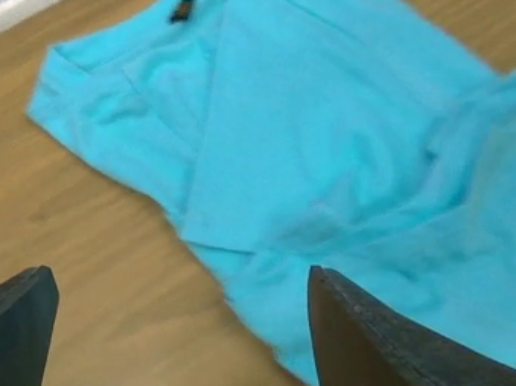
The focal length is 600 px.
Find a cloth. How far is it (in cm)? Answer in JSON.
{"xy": [302, 122], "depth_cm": 38.9}
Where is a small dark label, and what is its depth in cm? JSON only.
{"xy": [184, 8], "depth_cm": 41.3}
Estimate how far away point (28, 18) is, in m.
0.43
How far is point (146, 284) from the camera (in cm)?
36.6
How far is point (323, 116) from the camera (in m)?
0.39
